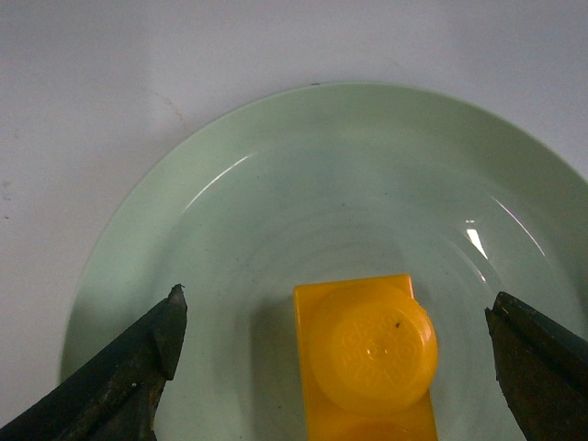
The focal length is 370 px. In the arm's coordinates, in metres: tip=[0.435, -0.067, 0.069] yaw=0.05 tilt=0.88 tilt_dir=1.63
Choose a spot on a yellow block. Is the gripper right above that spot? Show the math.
Yellow block: pixel (367, 354)
Where the gripper would land: (334, 313)
Error right in the picture ≈ 0.005 m
Error up in the picture ≈ -0.011 m
Picture right, in the arm's axes = (cos(yaw), sin(yaw)) = (cos(0.05), sin(0.05)) = (0.999, 0.050)
Picture up, in the arm's axes = (-sin(yaw), cos(yaw)) = (-0.050, 0.999)
Move = error right × picture right + error up × picture up = 0.005 × (0.999, 0.050) + (-0.011) × (-0.050, 0.999) = (0.006, -0.011) m
Target = tip + move = (0.435, -0.067) + (0.006, -0.011) = (0.441, -0.078) m
Distance to move = √(0.006² + (-0.011)²) = 0.013 m
Lined up (within 0.02 m)? 0.013 < 0.02, so yes
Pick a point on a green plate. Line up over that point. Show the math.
Green plate: pixel (229, 185)
Where the gripper would land: (334, 313)
Error right in the picture ≈ -0.034 m
Error up in the picture ≈ 0.049 m
Picture right, in the arm's axes = (cos(yaw), sin(yaw)) = (cos(0.05), sin(0.05)) = (0.999, 0.050)
Picture up, in the arm's axes = (-sin(yaw), cos(yaw)) = (-0.050, 0.999)
Move = error right × picture right + error up × picture up = -0.034 × (0.999, 0.050) + 0.049 × (-0.050, 0.999) = (-0.036, 0.047) m
Target = tip + move = (0.435, -0.067) + (-0.036, 0.047) = (0.399, -0.020) m
Distance to move = √((-0.036)² + 0.047²) = 0.059 m
Lined up before the move (within 0.02 m)? 0.059 ≥ 0.02, so no
